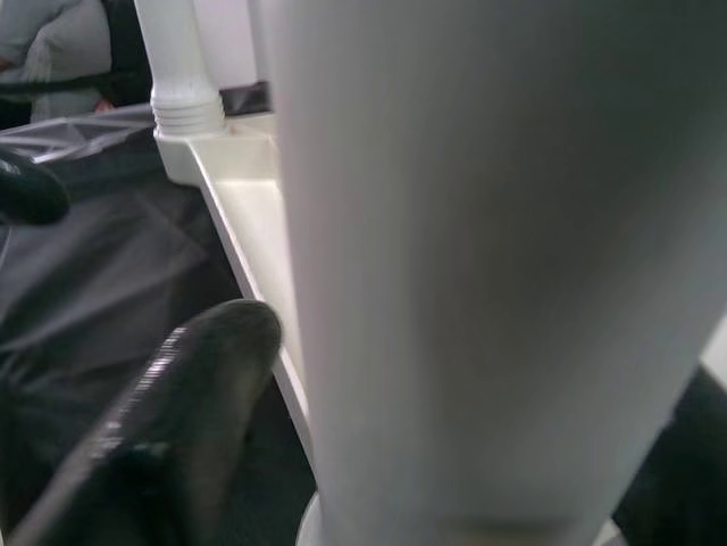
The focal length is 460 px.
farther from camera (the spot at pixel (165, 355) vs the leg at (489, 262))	The spot at pixel (165, 355)
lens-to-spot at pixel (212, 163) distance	13in
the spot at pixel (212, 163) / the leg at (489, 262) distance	13in
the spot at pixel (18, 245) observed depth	11in
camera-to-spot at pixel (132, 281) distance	10in
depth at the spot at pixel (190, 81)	14in
